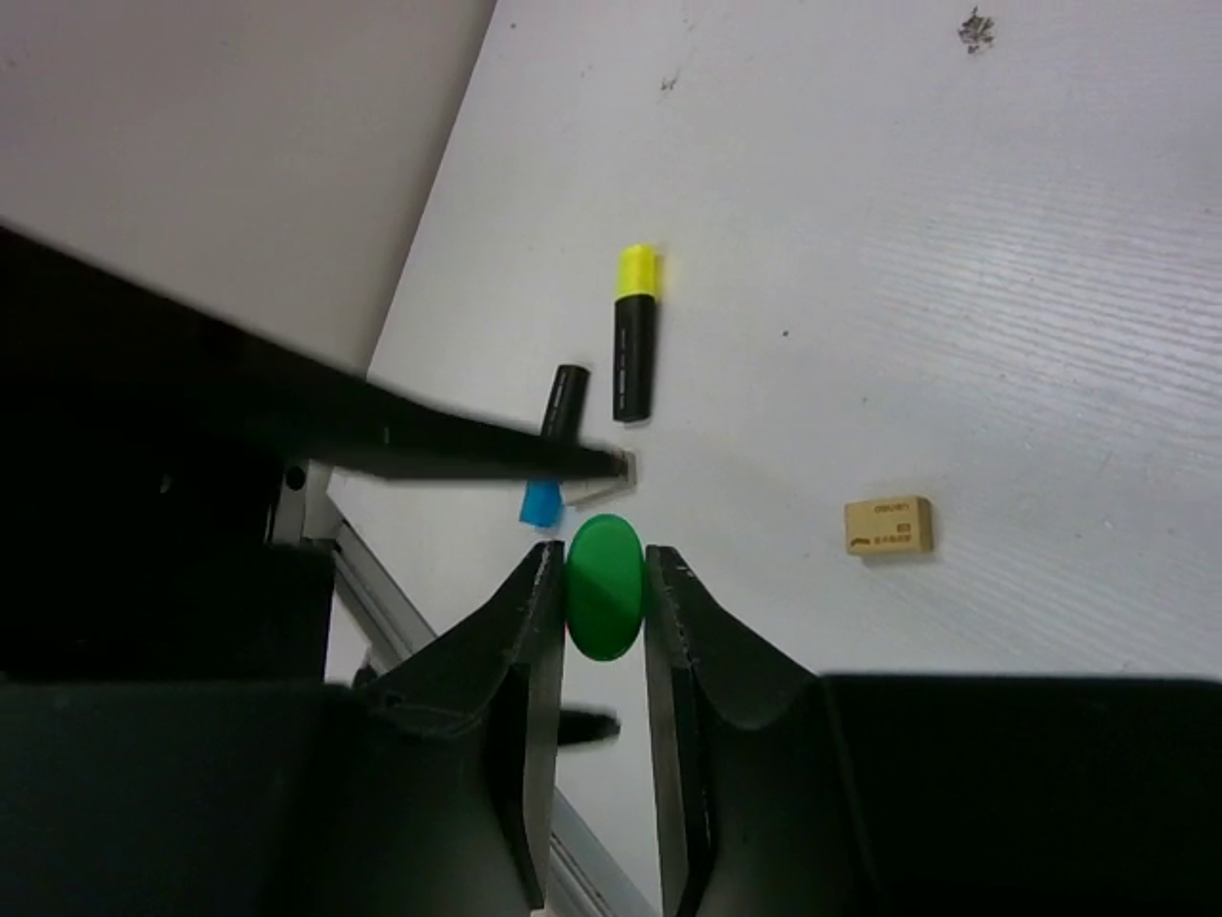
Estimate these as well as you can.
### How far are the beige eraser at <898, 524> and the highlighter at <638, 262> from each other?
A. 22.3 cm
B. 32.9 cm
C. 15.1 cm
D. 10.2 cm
A

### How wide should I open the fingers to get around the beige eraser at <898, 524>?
2.2 cm

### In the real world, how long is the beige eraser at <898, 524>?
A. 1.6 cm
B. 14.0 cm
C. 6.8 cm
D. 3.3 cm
D

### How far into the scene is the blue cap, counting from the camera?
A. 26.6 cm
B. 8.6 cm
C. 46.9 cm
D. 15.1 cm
C

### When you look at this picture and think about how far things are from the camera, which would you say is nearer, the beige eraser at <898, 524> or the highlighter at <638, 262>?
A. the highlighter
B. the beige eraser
B

